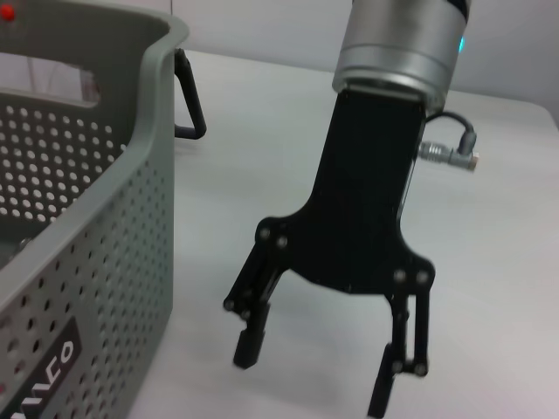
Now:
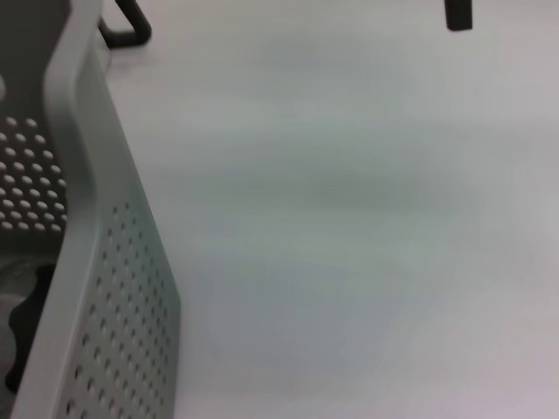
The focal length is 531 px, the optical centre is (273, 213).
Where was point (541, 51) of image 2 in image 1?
[516, 210]
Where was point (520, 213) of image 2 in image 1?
[475, 313]
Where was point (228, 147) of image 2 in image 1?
[243, 220]
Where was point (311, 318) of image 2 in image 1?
[278, 348]
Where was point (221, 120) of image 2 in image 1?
[242, 202]
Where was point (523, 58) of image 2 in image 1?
[500, 212]
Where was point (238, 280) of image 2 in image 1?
[224, 309]
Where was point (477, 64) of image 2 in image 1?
[461, 208]
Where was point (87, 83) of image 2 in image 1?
[167, 72]
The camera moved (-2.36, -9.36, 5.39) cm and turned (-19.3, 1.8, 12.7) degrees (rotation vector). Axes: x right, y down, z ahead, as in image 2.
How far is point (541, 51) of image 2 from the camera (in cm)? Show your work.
Match in image 1: (516, 210)
Lens distortion: small
With the camera's turn undone = (516, 210) rotated by (19.3, -1.8, -12.7) degrees = (487, -31)
Shift in y = -31 - 51 = -82 px
Pixels from centre = -31 - 213 = -244 px
Depth = (focal length · move down - pixels from centre · move ahead) / shift = (531 · (-9.36) - (-244) · 5.39) / (-82) = (-4970.16 - (-1315.16)) / (-82) = -3655 / (-82) = 44.6 cm
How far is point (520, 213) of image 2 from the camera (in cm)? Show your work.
Match in image 1: (475, 313)
Lens distortion: small
With the camera's turn undone = (475, 313) rotated by (19.3, -1.8, -12.7) degrees = (455, 89)
Shift in y = 89 - 213 = -124 px
Pixels from centre = 89 - 213 = -124 px
Depth = (focal length · move down - pixels from centre · move ahead) / shift = (531 · (-9.36) - (-124) · 5.39) / (-124) = (-4970.16 - (-668.36)) / (-124) = -4301.8 / (-124) = 34.7 cm
